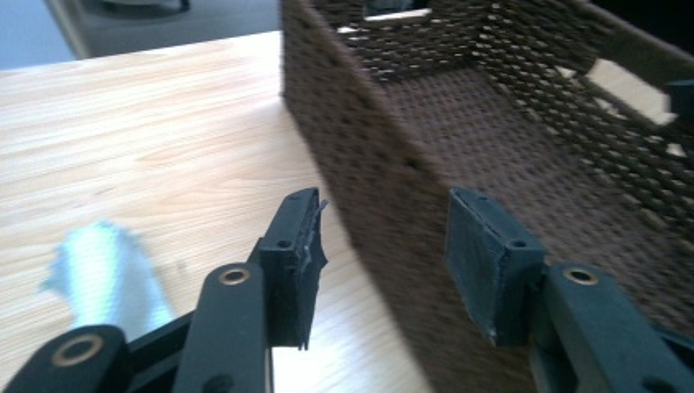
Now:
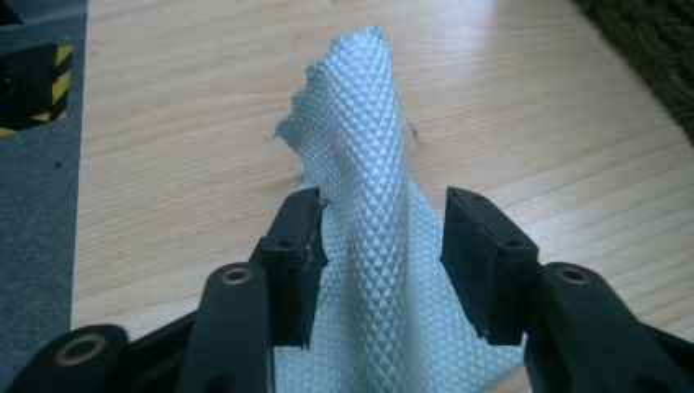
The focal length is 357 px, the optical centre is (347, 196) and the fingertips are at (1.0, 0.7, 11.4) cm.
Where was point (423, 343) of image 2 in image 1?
out of view
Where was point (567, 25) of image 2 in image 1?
[307, 174]
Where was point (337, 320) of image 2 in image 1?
out of view
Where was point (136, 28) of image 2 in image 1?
out of view
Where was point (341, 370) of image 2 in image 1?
out of view
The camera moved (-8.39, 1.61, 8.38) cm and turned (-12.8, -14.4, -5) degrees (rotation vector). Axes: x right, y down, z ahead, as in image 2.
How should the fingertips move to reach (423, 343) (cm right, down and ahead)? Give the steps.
Match in image 1: out of view, so can't triangulate
Depth ≈ 12.3 cm
Right of the camera = (x − centre x) × depth ÷ focal length = (423 − 347) × 12.3 ÷ 357 = 2.6 cm
Down from the camera = (y − centre y) × depth ÷ focal length = (343 − 196) × 12.3 ÷ 357 = 5.1 cm
Offset = (right, down, depth) − fingertips = (2.6, 5.1, 12.3) − (1.0, 0.7, 11.4) = (1.6, 4.4, 0.9) cm
Between the fingers? no
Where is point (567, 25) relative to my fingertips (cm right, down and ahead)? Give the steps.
Match in image 1: (307, 174)
Lens distortion: small
Without the rotation = (307, 174) rotated by (12.8, 14.4, 5) degrees = (404, 91)
Disparity in x = 404 − 567 = -163 px
Pixels from centre = 404 − 347 = 57 px
Depth = (focal length × move right − pixels from centre × move ahead) ÷ disparity = (357 × (-8.39) − 57 × 8.38) ÷ (-163) = (-2995.23 − 477.66) ÷ (-163) = -3472.89 ÷ (-163) = 21.3 cm
Right of the camera ≈ 13.3 cm
Down from the camera ≈ -10.4 cm
Offset = (right, down, depth) − fingertips = (13.3, -10.4, 21.3) − (1.0, 0.7, 11.4) = (12.3, -11.1, 9.9) cm
Between the fingers? no
